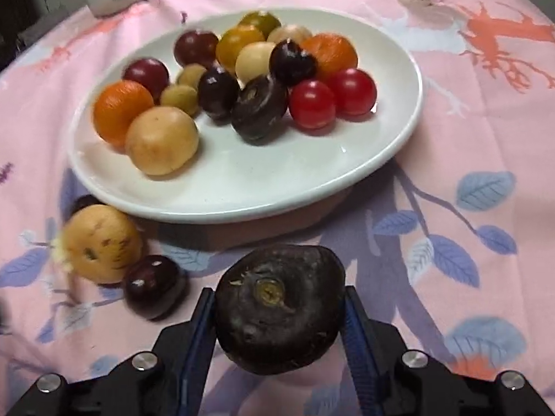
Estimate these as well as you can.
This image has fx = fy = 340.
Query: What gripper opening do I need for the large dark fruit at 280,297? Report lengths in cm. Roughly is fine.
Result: 4
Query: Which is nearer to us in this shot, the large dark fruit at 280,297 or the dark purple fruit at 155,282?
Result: large dark fruit
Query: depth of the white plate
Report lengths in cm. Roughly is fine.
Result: 20
